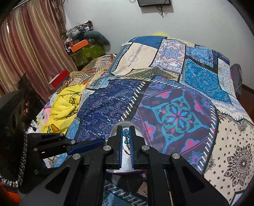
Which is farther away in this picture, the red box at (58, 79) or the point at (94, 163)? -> red box at (58, 79)
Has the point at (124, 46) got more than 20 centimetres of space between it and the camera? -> yes
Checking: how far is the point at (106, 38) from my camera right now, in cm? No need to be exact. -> 140
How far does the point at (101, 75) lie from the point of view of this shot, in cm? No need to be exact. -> 57
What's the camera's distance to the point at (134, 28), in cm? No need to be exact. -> 108
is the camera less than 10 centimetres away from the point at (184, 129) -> no
